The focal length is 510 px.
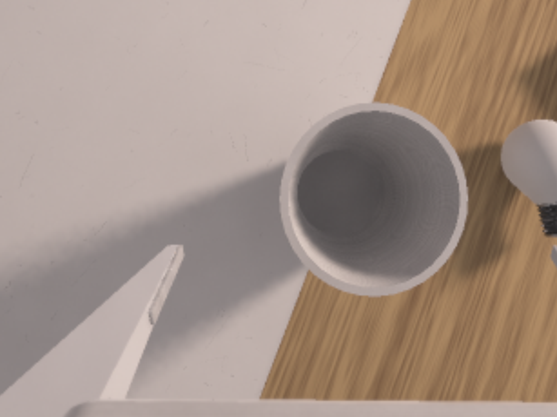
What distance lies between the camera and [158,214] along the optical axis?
0.25 metres

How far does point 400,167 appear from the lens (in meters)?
0.22

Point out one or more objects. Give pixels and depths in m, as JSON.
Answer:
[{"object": "cup", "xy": [374, 200], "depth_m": 0.253}, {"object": "bulb", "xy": [545, 171], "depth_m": 0.226}]

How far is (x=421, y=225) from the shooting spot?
0.20m

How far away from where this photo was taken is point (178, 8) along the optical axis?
24.6 centimetres
